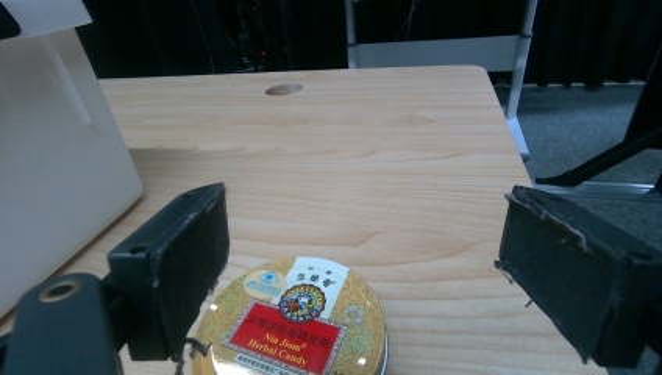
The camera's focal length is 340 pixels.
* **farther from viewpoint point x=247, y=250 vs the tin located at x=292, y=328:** Point x=247, y=250
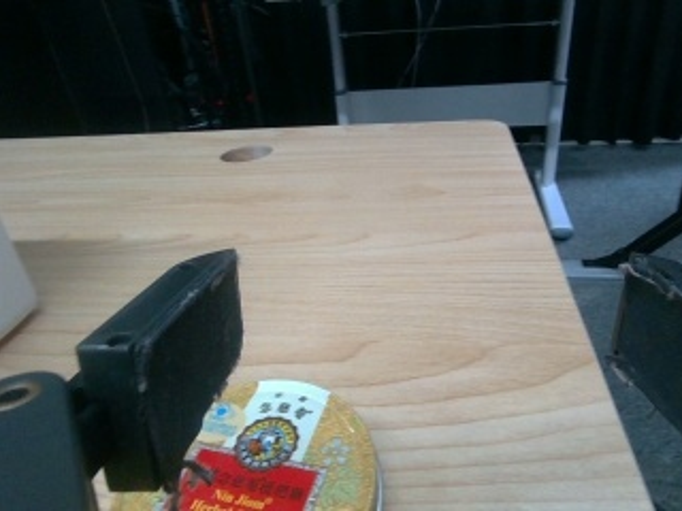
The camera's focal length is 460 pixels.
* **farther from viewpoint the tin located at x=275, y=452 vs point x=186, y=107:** Point x=186, y=107
